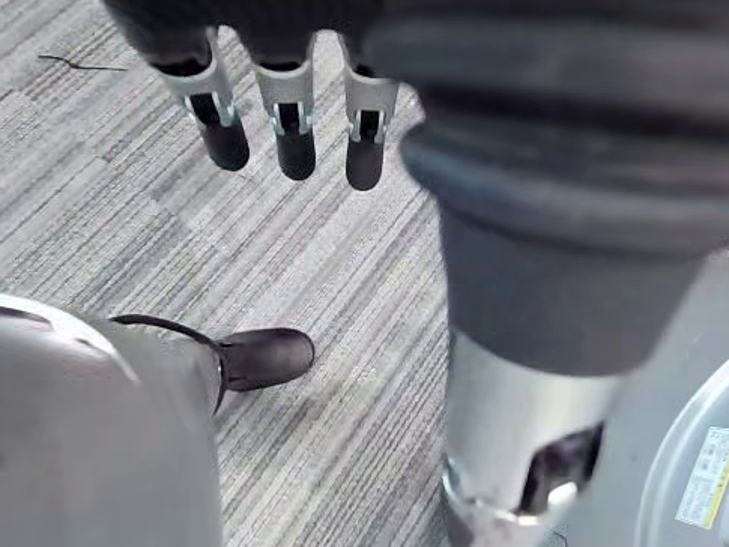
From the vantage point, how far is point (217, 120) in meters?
0.156

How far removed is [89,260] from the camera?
0.503m

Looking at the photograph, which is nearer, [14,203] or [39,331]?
[39,331]

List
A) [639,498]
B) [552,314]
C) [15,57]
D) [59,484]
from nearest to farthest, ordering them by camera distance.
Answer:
[552,314] < [59,484] < [639,498] < [15,57]

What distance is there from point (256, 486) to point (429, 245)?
1.180ft

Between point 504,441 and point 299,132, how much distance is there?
10.7cm

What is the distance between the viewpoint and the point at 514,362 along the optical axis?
2.77 inches

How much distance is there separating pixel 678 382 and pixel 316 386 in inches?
15.02

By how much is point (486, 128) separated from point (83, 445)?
0.163m

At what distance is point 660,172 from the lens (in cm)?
4.6

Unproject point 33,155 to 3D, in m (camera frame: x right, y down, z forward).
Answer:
(-0.370, -0.132, 0.509)

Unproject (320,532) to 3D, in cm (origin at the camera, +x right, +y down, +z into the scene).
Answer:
(-5.0, 29.2, 51.3)

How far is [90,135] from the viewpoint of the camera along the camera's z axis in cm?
52.7

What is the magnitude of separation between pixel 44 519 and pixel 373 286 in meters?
0.470

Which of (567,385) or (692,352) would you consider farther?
(692,352)

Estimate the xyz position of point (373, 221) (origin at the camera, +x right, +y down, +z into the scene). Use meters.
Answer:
(0.011, -0.068, 0.598)

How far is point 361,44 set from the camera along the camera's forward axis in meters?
0.056

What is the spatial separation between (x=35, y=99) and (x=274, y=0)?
0.615 m

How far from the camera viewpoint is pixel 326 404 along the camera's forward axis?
0.540 m

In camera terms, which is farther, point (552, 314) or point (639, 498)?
point (639, 498)

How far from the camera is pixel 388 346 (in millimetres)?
572

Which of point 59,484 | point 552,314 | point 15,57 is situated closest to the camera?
point 552,314

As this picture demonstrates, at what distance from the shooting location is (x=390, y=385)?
1.847ft
